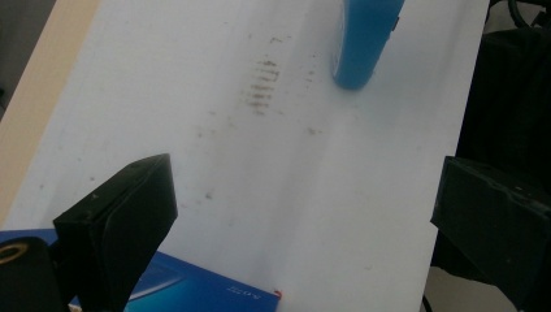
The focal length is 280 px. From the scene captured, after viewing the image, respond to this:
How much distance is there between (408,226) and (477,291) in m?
0.755

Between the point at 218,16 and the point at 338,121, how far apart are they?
8.42 inches

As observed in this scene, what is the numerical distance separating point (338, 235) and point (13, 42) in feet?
5.230

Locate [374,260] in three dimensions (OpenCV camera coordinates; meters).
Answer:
(0.108, 0.114, 0.306)

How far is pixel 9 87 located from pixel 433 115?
1.553 meters

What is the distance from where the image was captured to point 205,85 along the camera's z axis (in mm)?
361

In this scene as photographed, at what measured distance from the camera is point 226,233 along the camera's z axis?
326 mm

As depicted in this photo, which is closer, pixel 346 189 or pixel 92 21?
pixel 346 189

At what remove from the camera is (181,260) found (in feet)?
1.067

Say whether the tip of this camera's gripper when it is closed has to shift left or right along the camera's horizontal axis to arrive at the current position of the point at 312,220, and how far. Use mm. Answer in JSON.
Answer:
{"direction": "right", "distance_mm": 32}

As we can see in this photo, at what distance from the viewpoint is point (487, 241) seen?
7.0 cm

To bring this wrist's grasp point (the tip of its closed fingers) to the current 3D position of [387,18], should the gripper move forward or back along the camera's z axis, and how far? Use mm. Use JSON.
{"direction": "forward", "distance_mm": 103}

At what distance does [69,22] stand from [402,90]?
1.544 ft

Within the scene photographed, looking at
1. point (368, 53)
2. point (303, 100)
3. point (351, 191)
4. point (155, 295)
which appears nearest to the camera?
point (155, 295)

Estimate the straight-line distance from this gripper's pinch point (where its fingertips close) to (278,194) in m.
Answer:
0.218

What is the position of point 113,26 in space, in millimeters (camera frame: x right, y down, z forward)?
(-226, -181, 390)

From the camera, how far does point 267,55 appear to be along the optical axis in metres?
0.360

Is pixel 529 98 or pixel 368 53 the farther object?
pixel 529 98

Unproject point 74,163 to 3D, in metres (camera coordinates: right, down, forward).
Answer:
(-0.259, 0.009, 0.361)

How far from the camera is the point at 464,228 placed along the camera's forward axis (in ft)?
0.255

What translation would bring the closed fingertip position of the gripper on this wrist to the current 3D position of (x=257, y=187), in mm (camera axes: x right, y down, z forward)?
(-31, 30, 218)

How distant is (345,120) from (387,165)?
7.2 cm

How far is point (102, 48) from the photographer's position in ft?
1.265

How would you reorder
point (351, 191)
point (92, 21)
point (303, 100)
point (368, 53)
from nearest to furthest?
1. point (368, 53)
2. point (351, 191)
3. point (303, 100)
4. point (92, 21)

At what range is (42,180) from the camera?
0.361m

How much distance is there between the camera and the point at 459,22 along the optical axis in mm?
343

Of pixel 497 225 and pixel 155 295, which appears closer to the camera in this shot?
pixel 497 225
